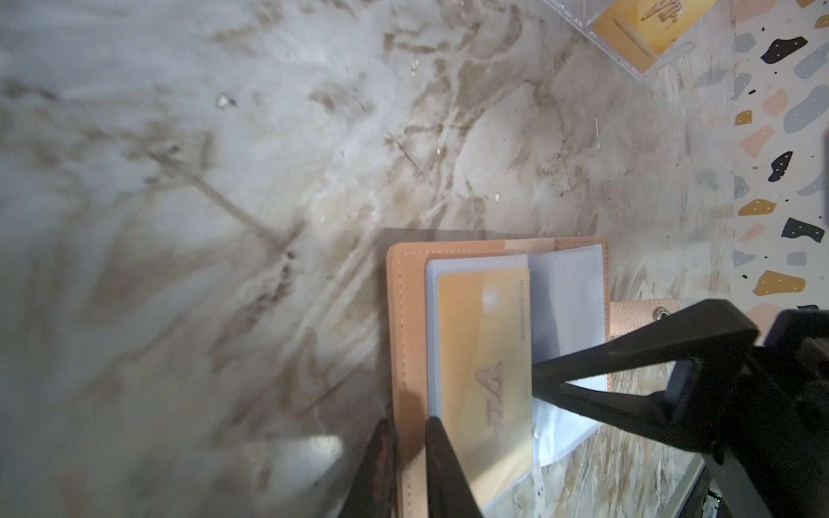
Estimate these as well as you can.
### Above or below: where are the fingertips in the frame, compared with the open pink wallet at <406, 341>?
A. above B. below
B

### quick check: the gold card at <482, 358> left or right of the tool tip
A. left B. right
B

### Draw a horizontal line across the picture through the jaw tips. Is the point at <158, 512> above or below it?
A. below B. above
A

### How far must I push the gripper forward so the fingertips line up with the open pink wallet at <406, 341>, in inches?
0.5 inches

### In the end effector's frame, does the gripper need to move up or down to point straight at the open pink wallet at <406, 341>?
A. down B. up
B

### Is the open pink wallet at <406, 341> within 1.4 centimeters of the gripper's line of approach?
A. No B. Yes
A

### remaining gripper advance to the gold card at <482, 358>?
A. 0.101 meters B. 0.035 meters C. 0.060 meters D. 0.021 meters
D

